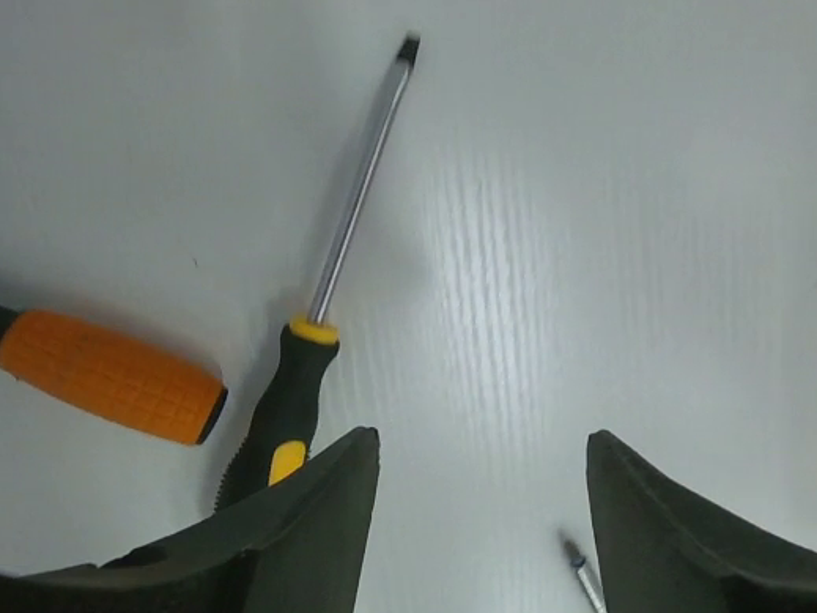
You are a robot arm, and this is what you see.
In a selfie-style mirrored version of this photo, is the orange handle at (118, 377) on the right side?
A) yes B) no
A) yes

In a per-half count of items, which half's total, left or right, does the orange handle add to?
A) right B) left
B) left

